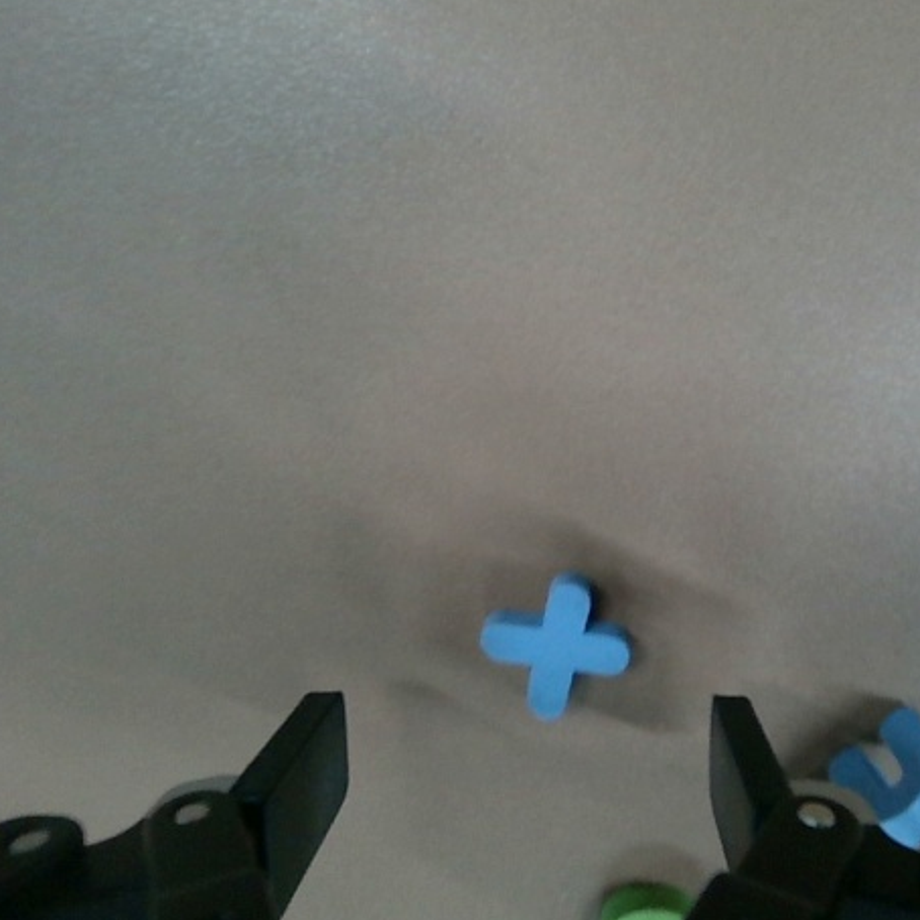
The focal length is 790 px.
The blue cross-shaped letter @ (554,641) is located 2.8 cm from the end effector's fingertips.
